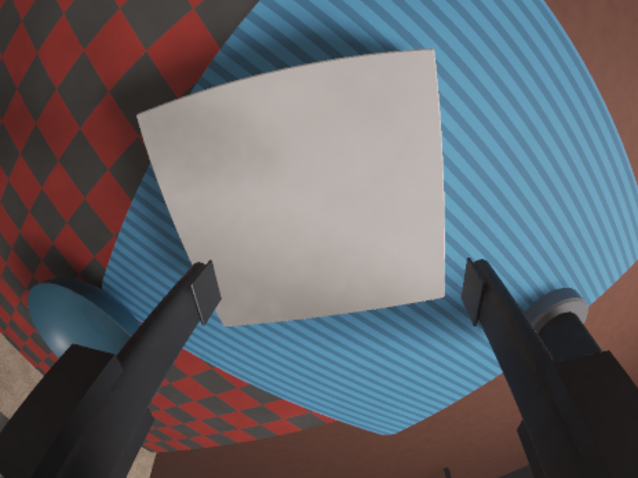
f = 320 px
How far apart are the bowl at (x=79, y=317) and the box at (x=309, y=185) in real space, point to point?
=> 34.5 cm
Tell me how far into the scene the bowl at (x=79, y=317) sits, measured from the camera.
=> 31.1 cm
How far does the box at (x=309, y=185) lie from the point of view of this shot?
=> 17.2 cm
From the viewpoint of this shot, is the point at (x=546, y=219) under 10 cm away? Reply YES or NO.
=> NO
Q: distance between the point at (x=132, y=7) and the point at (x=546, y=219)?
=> 36.7 cm
